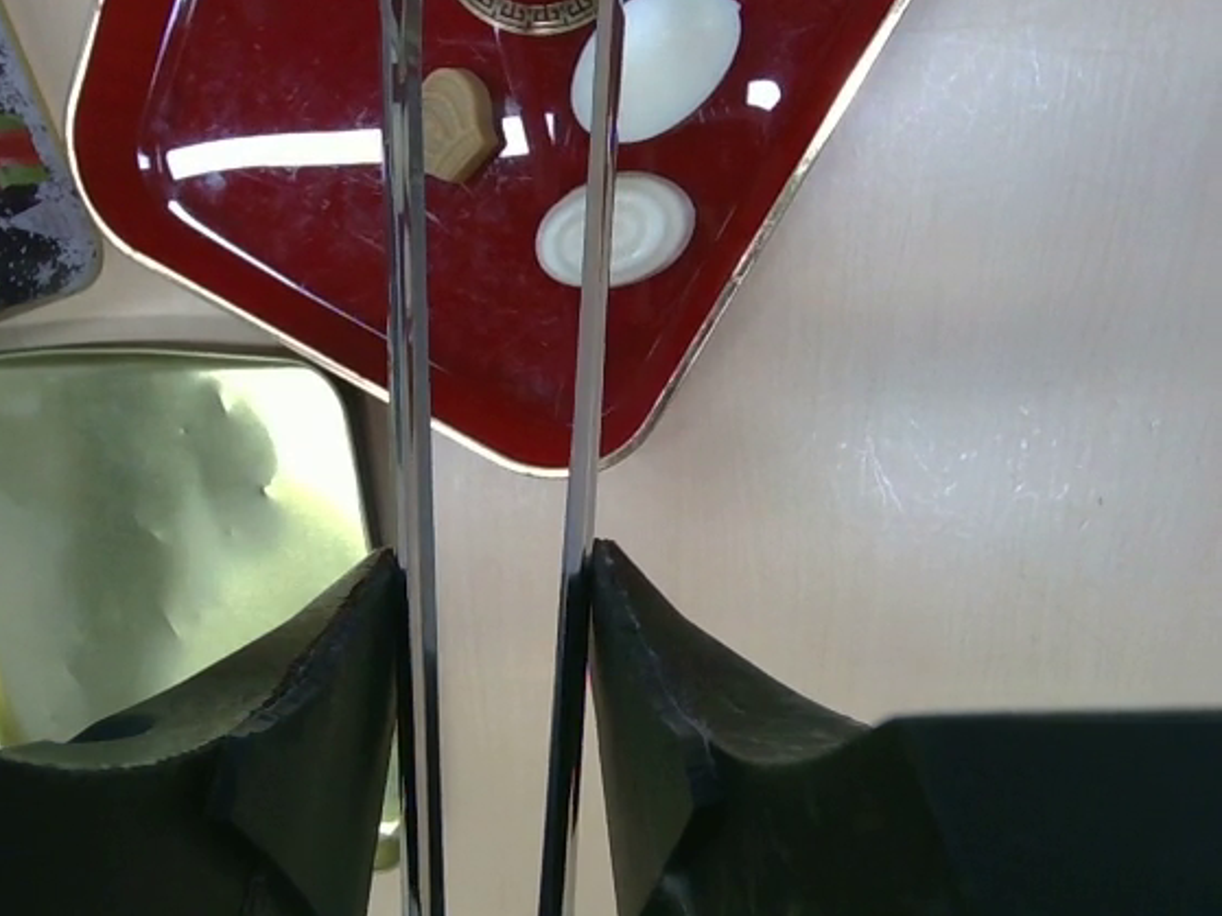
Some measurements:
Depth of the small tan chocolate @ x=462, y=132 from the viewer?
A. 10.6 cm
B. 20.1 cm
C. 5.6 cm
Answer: B
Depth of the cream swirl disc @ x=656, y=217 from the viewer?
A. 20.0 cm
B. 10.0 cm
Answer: A
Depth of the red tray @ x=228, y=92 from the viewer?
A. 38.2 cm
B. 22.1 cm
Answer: B
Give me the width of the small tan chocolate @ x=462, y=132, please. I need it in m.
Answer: 0.016 m
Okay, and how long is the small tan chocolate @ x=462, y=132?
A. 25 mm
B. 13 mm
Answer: A
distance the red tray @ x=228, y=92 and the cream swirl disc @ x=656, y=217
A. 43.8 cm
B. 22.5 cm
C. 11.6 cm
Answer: C
